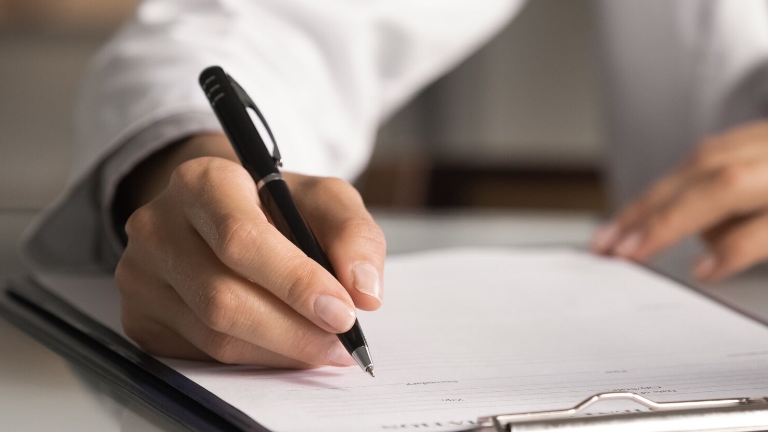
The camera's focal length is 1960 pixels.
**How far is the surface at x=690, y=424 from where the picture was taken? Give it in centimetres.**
62 centimetres

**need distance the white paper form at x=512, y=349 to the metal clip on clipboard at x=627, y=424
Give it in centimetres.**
10 centimetres

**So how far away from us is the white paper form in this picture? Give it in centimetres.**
70 centimetres

